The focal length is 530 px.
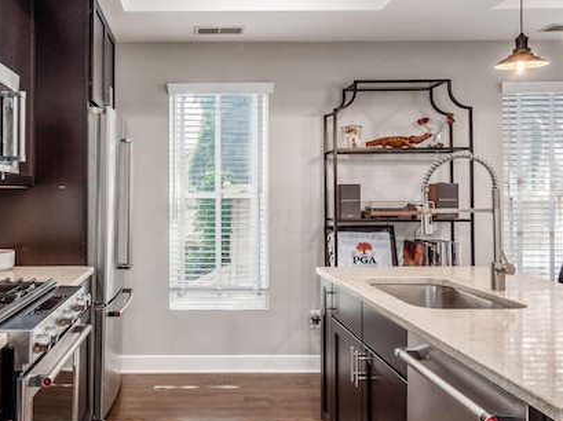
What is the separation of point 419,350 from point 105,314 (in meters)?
1.90

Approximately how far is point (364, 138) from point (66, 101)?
220 cm

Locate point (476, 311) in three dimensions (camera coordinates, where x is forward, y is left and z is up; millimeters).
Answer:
(1800, -637, -334)

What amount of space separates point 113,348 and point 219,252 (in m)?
1.15

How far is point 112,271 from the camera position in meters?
2.97

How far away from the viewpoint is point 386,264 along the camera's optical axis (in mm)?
4007

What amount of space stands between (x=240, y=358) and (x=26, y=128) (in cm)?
226

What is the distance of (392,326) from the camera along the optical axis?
1.83m

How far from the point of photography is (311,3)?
11.1 ft

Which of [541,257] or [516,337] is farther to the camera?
[541,257]

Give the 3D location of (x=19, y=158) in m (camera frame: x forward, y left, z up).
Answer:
(2.07, 1.07, 0.21)

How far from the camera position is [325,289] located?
2.80m

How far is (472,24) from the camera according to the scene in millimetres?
3774

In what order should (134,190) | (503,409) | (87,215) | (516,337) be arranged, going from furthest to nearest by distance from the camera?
(134,190), (87,215), (516,337), (503,409)

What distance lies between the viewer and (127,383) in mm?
3618

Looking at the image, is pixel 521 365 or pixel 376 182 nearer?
pixel 521 365

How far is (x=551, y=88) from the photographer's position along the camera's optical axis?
4.23 metres

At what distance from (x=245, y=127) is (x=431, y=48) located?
153 cm

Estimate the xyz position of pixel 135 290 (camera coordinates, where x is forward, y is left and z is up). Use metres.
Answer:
(3.89, 1.10, -0.61)

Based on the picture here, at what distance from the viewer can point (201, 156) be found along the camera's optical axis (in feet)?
13.0

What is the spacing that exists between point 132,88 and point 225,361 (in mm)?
2165

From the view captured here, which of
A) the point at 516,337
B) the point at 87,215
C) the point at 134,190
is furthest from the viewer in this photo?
the point at 134,190

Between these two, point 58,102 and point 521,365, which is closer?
point 521,365
